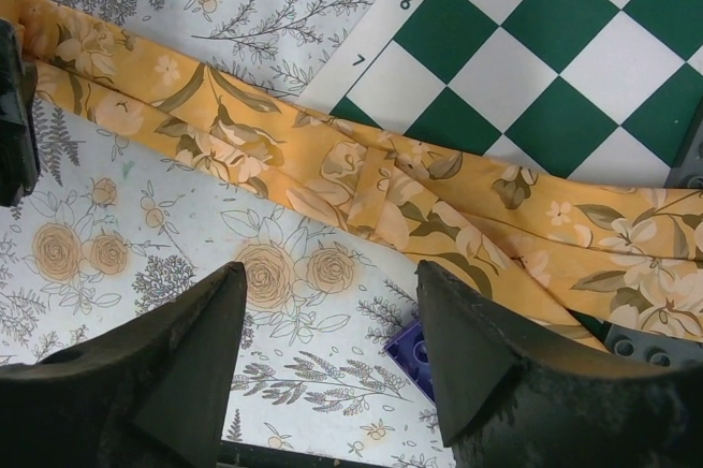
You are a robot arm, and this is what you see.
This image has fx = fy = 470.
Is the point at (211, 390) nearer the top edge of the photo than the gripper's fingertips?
no

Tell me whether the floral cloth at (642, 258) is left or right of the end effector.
right

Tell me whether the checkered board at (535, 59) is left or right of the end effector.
right

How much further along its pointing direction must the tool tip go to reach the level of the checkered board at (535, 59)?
11.9 centimetres

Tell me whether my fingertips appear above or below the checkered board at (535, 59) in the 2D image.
below

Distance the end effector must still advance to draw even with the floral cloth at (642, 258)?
3.4 centimetres

